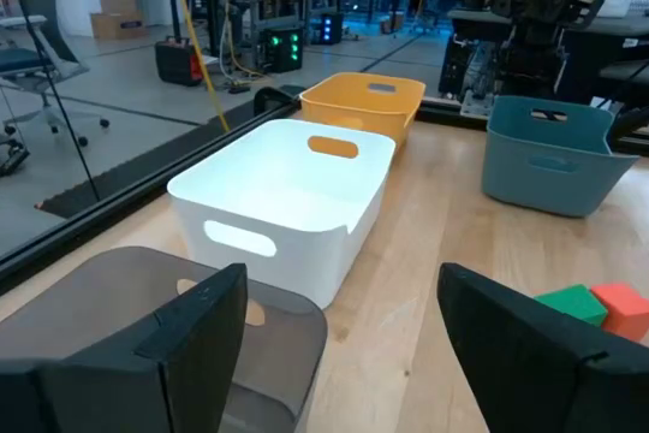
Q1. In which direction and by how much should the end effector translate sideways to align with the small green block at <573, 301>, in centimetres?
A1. right 18.3 centimetres

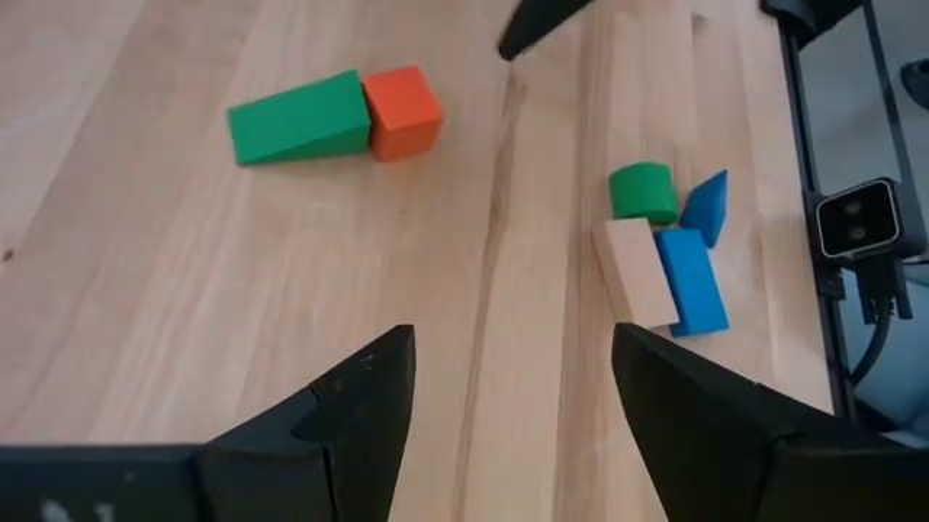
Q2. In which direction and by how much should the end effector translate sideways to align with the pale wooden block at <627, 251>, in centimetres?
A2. right 7.5 centimetres

